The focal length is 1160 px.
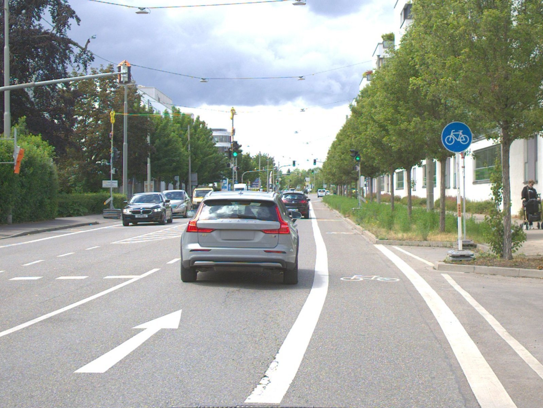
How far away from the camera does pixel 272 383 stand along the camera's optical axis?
8.89 metres

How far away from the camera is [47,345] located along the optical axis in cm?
1094

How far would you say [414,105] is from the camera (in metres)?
32.4

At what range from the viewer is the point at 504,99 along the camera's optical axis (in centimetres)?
2110

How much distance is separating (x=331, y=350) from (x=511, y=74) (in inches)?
435

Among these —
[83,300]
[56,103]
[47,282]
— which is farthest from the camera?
[56,103]

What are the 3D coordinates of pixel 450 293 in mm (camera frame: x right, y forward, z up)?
(2586, 16901, -1284)

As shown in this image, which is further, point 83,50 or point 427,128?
point 83,50

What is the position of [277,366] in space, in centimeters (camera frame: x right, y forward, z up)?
(5, 979, -135)

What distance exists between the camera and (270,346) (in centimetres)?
1094

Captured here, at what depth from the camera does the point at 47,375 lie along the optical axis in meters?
9.15

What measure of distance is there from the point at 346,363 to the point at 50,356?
2.65 metres

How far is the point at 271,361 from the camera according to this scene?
9.96 metres

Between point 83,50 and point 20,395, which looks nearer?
point 20,395

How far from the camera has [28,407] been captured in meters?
7.76

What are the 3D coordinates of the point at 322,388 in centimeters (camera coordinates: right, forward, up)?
(38, 877, -138)

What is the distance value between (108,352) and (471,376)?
3.25 m

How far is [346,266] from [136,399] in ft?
50.3

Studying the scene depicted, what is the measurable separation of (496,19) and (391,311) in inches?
310

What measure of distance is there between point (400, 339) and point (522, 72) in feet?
36.8

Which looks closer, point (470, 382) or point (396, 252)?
point (470, 382)

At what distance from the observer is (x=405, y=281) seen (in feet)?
63.1

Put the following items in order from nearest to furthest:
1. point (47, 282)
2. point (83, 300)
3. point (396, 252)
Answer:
1. point (83, 300)
2. point (47, 282)
3. point (396, 252)
